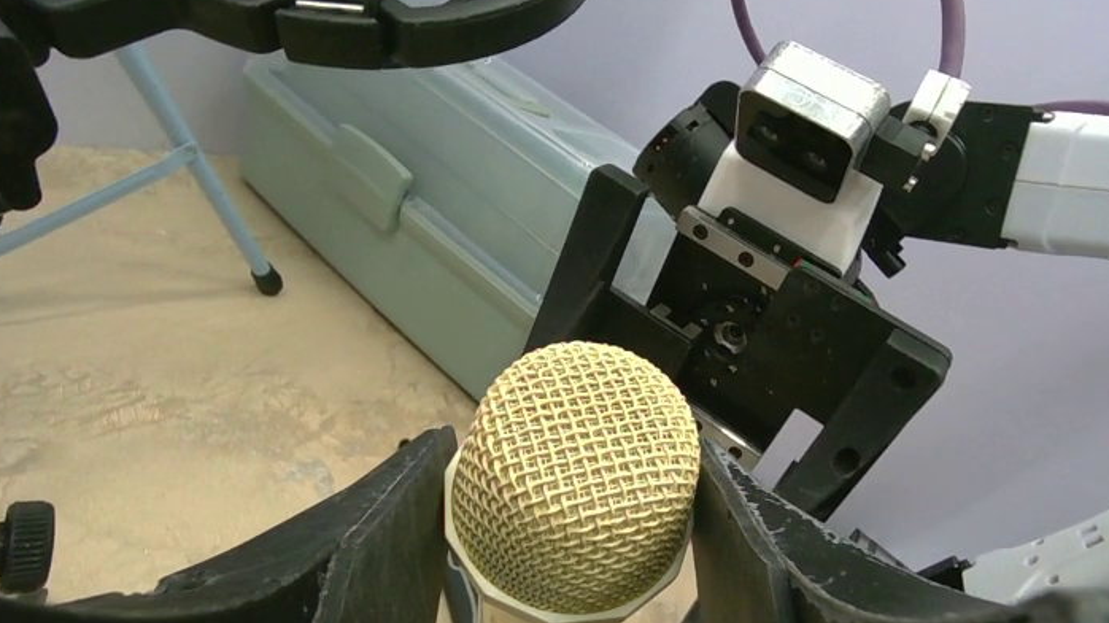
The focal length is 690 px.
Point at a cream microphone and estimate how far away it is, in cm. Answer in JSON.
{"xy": [572, 468], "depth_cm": 11.1}
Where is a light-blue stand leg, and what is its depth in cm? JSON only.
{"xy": [175, 124], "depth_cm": 41.4}
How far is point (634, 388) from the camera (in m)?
0.122
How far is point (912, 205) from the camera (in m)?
0.279
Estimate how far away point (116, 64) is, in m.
0.595
